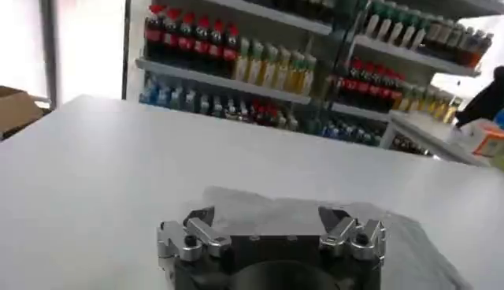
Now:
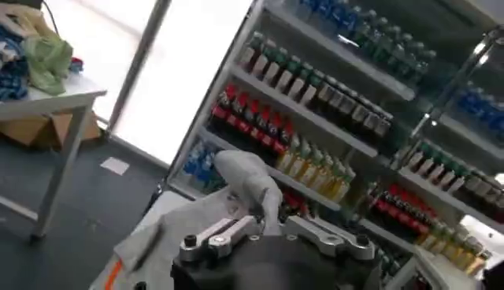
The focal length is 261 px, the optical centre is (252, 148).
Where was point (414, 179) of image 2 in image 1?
[376, 45]
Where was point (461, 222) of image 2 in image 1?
[432, 81]
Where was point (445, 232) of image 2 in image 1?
[416, 92]
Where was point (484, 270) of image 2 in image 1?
[457, 114]
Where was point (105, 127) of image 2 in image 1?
[48, 105]
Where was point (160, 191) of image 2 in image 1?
hidden
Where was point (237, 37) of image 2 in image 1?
out of view
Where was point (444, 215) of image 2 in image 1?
[413, 77]
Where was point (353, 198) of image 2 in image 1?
[318, 85]
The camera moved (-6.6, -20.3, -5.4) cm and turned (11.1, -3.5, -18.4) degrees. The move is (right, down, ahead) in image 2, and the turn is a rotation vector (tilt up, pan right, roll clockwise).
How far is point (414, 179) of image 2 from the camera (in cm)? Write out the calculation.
Match in image 1: (376, 45)
Lens distortion: small
With the camera's turn undone = (376, 45) rotated by (-11.1, 3.5, 18.4) degrees = (409, 142)
Parallax in y = 142 - 179 = -37 px
Pixels from centre = 142 - 148 = -6 px
Depth = (focal length * move down - pixels from centre * move ahead) / parallax = (261 * (-20.3) - (-6) * (-5.4)) / (-37) = (-5298.3 - 32.4) / (-37) = -5330.7 / (-37) = 144.1 cm
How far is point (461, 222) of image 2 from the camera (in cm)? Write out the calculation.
Match in image 1: (432, 81)
Lens distortion: small
With the camera's turn undone = (432, 81) rotated by (-11.1, 3.5, 18.4) degrees = (459, 195)
Parallax in y = 195 - 222 = -27 px
Pixels from centre = 195 - 148 = 47 px
Depth = (focal length * move down - pixels from centre * move ahead) / parallax = (261 * (-20.3) - 47 * (-5.4)) / (-27) = (-5298.3 - (-253.8)) / (-27) = -5044.5 / (-27) = 186.8 cm
